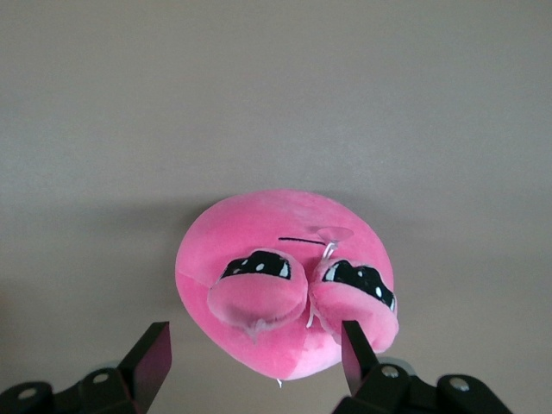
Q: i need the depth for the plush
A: 196 mm
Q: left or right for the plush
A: Right
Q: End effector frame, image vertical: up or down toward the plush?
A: Up
